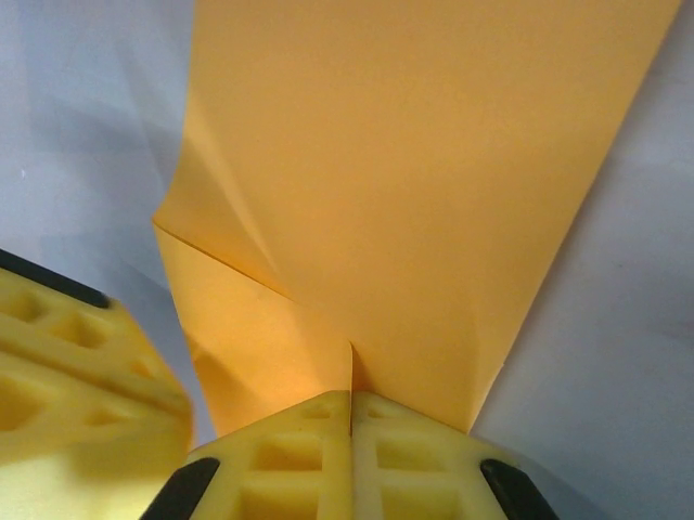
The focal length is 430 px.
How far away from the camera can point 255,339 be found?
109 mm

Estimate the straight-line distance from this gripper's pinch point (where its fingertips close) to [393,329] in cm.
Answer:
2.3

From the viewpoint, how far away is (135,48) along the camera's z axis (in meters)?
0.125

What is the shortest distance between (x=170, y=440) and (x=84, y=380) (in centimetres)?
2.0

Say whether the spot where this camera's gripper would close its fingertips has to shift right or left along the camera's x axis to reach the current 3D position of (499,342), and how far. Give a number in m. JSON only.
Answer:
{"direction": "right", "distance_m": 0.025}

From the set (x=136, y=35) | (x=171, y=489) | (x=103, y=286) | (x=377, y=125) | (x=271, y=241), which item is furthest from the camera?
(x=103, y=286)

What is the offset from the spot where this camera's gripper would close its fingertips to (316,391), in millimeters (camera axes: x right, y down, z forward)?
(-8, -3, 6)

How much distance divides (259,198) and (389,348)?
0.047 m

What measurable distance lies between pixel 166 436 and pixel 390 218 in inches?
2.26

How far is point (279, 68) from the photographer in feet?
0.298

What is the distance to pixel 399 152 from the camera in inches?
3.03

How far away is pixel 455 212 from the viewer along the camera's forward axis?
72 millimetres

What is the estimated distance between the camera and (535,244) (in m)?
0.065

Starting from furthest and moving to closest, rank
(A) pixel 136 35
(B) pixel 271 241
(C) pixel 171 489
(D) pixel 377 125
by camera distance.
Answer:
(A) pixel 136 35
(B) pixel 271 241
(D) pixel 377 125
(C) pixel 171 489

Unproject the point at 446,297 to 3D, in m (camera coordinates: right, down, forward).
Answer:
(0.018, 0.007, 0.077)

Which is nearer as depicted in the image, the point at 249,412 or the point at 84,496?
the point at 84,496

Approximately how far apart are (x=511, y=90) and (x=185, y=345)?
122 millimetres

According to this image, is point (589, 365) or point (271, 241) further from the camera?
point (271, 241)

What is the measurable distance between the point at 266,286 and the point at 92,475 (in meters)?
0.052

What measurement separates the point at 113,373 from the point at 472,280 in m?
0.070

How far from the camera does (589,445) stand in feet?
0.216

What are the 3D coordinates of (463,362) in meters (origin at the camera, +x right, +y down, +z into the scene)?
(0.021, 0.018, 0.077)

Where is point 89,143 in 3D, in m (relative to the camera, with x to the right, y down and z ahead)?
(-0.095, -0.044, 0.158)

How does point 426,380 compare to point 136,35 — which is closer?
point 426,380

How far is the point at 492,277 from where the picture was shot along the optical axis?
0.231 feet

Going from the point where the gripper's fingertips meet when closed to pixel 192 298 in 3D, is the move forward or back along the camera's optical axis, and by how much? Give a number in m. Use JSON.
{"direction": "forward", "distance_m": 0.030}

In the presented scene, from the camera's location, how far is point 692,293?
54 mm
